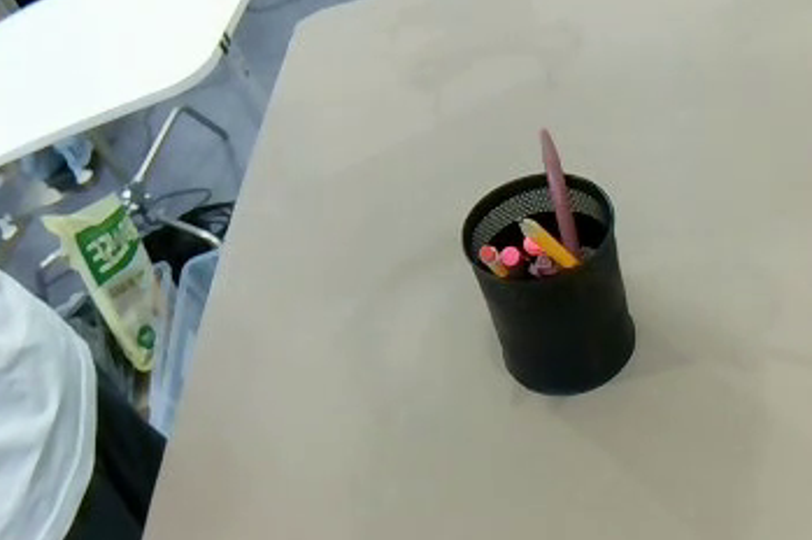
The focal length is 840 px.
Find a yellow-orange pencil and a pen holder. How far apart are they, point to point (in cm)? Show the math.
Yellow-orange pencil: pixel (536, 233), depth: about 41.5 cm
Pen holder: pixel (566, 334), depth: about 44.6 cm
Offset in the image plane: about 5.2 cm
Depth offset = 44.6 - 41.5 = 3.1 cm
Straight-line distance = sqrt(offset in the image plane^2 + depth offset^2) = sqrt(5.2^2 + 3.1^2) = 6.1 cm
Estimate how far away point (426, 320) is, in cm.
55.8
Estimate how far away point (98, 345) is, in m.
1.803
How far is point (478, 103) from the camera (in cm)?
69.1
